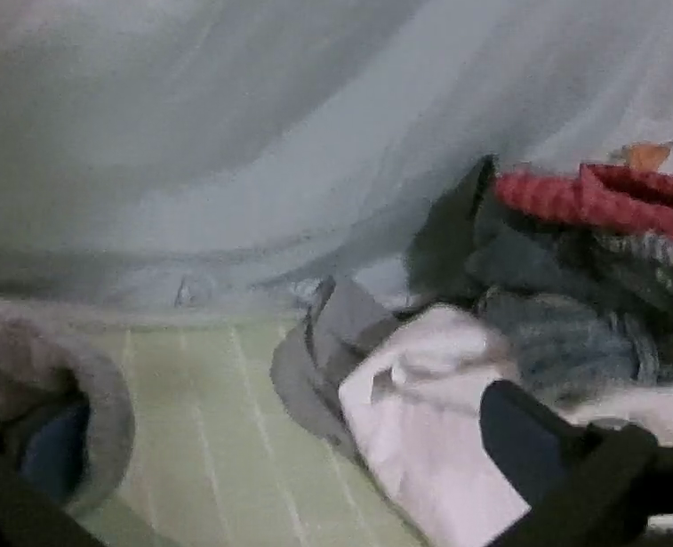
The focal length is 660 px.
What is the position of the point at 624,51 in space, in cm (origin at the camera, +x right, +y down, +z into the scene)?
(25.4, -18.9, 51.7)

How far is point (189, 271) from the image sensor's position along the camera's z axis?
0.490 metres

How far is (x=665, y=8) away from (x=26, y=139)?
20.68 inches

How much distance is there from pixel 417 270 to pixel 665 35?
311mm

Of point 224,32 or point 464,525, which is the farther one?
point 224,32

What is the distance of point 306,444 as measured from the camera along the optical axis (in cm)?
40.2

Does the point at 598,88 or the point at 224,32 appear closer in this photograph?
the point at 224,32

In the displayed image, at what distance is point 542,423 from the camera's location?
0.116 metres

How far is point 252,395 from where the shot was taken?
430mm

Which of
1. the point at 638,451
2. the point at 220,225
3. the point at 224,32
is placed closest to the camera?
the point at 638,451

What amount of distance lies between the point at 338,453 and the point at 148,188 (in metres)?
0.221

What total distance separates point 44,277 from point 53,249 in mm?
22

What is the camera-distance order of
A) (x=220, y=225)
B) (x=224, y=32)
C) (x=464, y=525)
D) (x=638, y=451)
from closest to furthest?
1. (x=638, y=451)
2. (x=464, y=525)
3. (x=224, y=32)
4. (x=220, y=225)

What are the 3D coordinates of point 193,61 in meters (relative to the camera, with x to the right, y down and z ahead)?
(-0.091, -0.135, 0.402)

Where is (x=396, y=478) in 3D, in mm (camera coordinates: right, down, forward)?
(36, 119, 373)

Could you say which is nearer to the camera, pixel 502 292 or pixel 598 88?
pixel 502 292

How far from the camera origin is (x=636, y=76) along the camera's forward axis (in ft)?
1.747

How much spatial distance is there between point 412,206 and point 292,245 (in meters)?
0.103

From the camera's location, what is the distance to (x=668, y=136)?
0.539 meters

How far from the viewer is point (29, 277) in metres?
0.434

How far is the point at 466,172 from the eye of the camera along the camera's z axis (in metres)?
0.527

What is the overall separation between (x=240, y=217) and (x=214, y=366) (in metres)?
0.113

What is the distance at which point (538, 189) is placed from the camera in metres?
0.442
